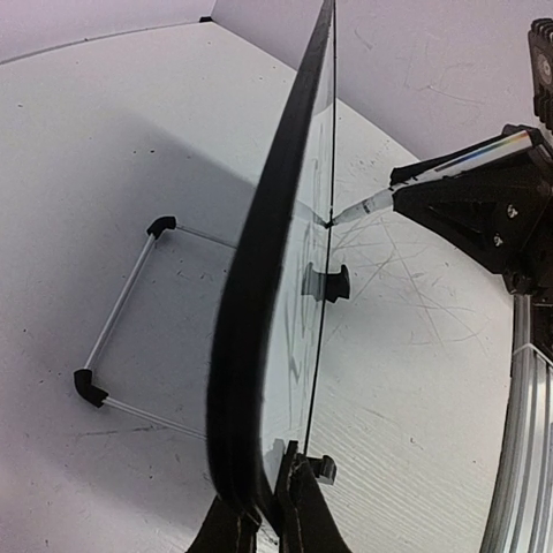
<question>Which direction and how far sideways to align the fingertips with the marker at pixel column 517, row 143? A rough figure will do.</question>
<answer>right 13 centimetres</answer>
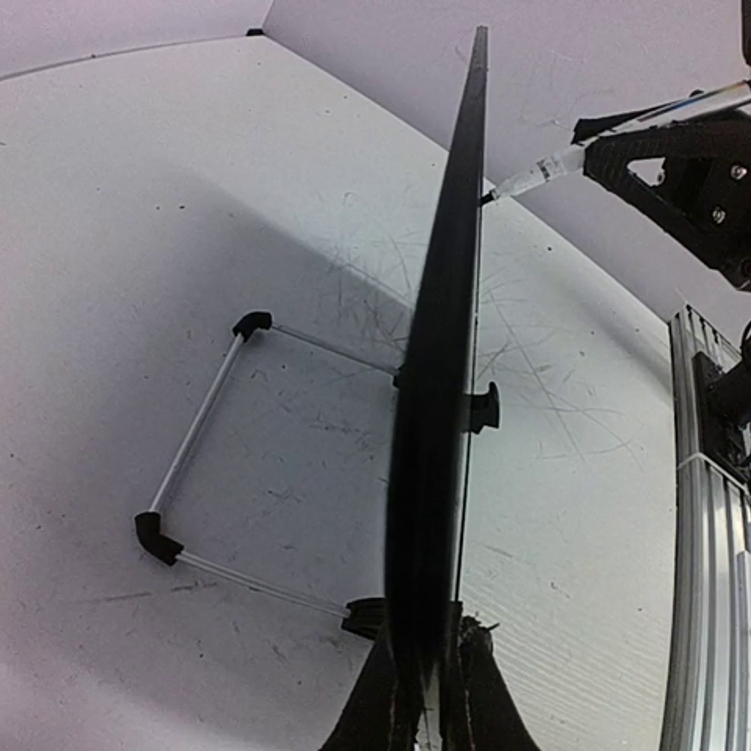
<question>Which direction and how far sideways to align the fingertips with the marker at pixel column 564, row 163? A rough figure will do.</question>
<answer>right 5 centimetres</answer>
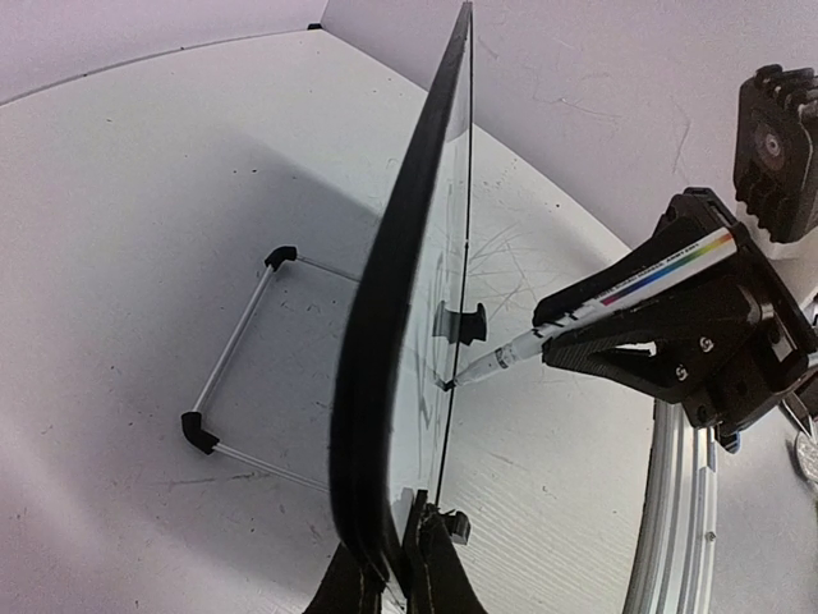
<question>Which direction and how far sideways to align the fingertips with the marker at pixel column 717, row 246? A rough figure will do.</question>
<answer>right 12 centimetres</answer>
